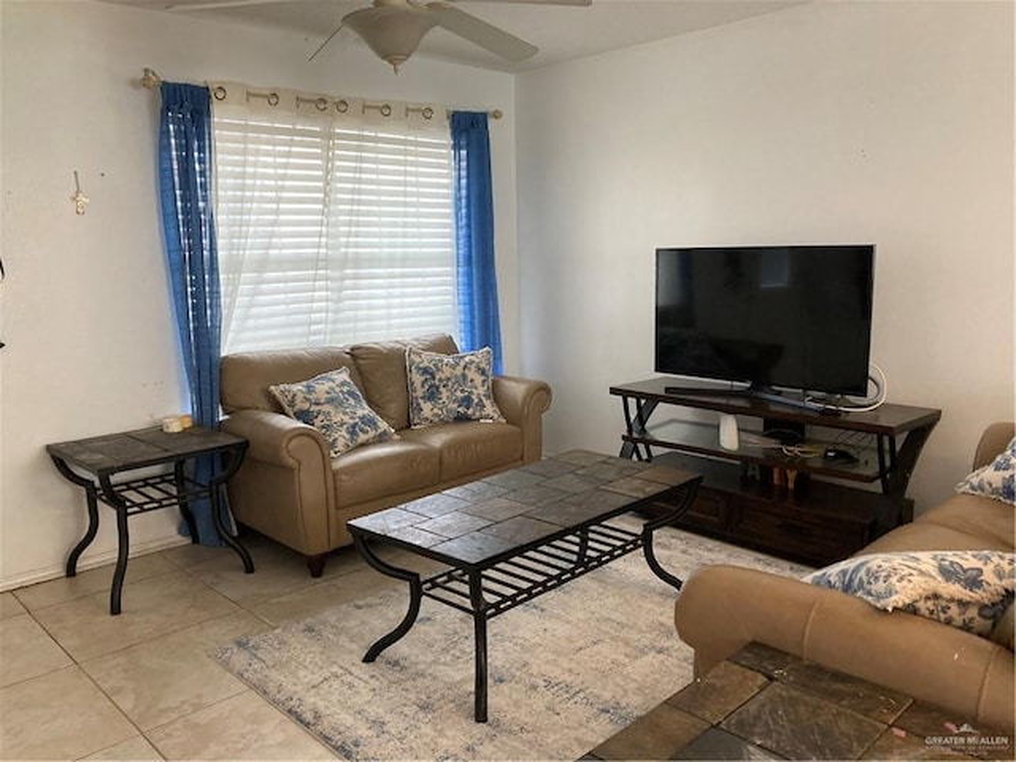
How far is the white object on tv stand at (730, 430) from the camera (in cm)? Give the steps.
Opposite edges: (728, 414), (728, 450)
True size: about 16.5 cm
Apparent size = 450 - 414 = 36 px
Focal length: about 800 px
Depth = focal length * true size / apparent size = 800 * 16.5 / 36 = 366.7 cm
